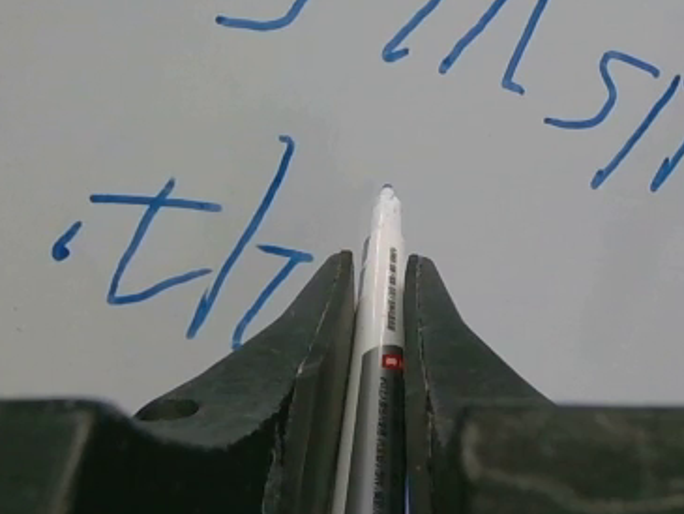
1. Tell me the distance from the viewpoint to the spot at (25, 366).
(1) 4.9 centimetres
(2) 21.9 centimetres
(3) 10.4 centimetres
(2)
2. What is the distance between the camera and the spot at (416, 181)?
(1) 11.0 centimetres
(2) 22.0 centimetres
(3) 31.1 centimetres
(4) 15.5 centimetres
(2)
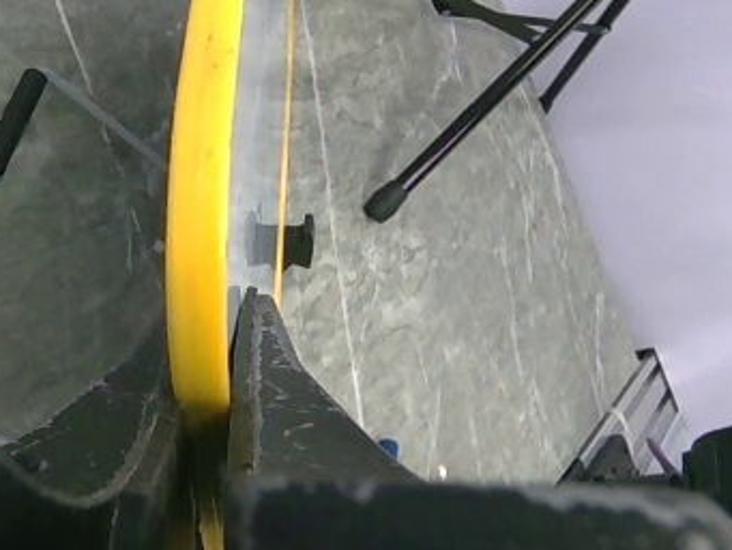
3. Tell me the distance from the viewpoint to the spot at (39, 228).
(1) 60.2 centimetres
(2) 32.7 centimetres
(2)
4. What is the distance between the camera and the spot at (89, 29)?
(1) 37.6 centimetres
(2) 24.8 centimetres
(3) 57.0 centimetres
(1)
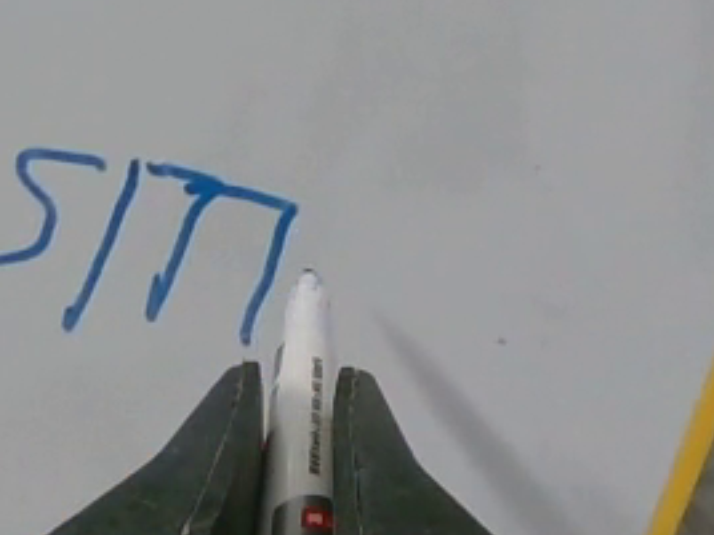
5. Tell me the distance from the viewpoint to the spot at (382, 467).
(1) 23.1 centimetres
(2) 5.0 centimetres
(3) 10.8 centimetres
(4) 2.4 centimetres
(3)
6. What is the distance between the camera and the spot at (129, 296)?
(1) 23.5 centimetres
(2) 36.5 centimetres
(1)
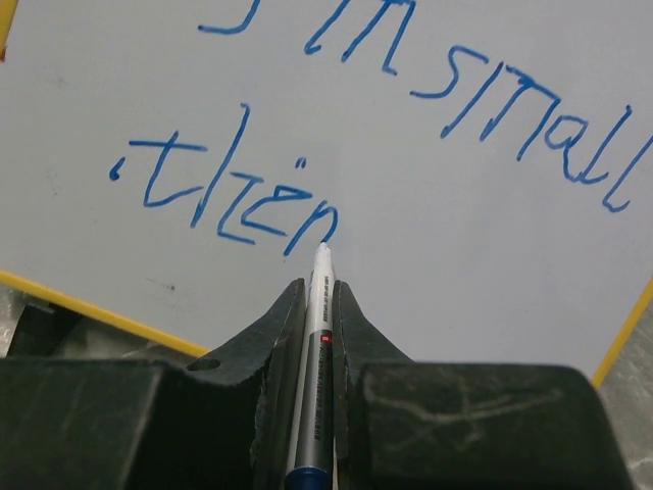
7. Tell me the distance from the viewpoint to the spot at (275, 92).
(1) 29.7 centimetres
(2) 11.9 centimetres
(3) 18.8 centimetres
(3)
8. What is the distance between the camera and the spot at (440, 161)?
(1) 5.2 centimetres
(2) 10.2 centimetres
(3) 19.9 centimetres
(3)
